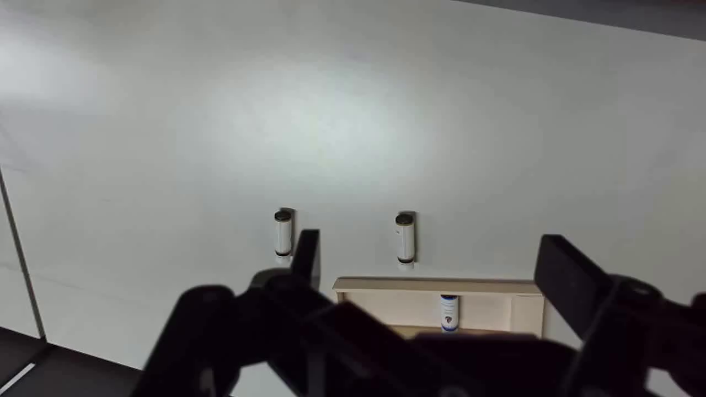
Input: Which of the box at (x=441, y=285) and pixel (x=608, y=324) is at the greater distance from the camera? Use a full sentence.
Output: Given the box at (x=441, y=285) and pixel (x=608, y=324), the farther one from the lens is the box at (x=441, y=285).
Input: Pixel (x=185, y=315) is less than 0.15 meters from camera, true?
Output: yes
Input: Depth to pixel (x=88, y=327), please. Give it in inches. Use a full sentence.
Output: From the viewpoint of this photo, pixel (x=88, y=327) is 30.6 inches away.
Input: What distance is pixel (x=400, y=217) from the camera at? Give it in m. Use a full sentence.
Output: Relative to the camera, pixel (x=400, y=217) sits at a depth of 0.536 meters.
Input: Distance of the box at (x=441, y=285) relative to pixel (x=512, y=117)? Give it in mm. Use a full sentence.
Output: The direct distance between pixel (x=512, y=117) and the box at (x=441, y=285) works out to 248 millimeters.
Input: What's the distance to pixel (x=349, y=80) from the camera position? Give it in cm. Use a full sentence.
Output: Pixel (x=349, y=80) appears at a camera distance of 48.1 centimeters.
